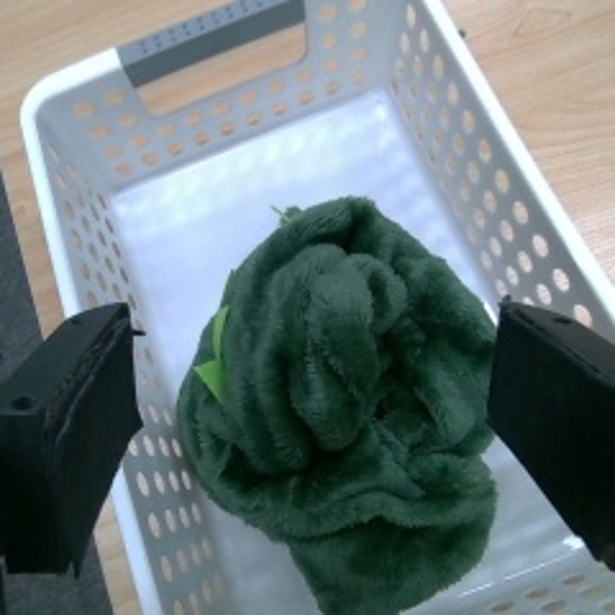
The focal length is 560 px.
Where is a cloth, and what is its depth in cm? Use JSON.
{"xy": [334, 401], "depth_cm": 15.4}
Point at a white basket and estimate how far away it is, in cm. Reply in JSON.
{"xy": [375, 121], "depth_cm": 28.5}
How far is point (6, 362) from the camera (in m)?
0.939
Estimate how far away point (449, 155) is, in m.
0.241
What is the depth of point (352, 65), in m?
0.268
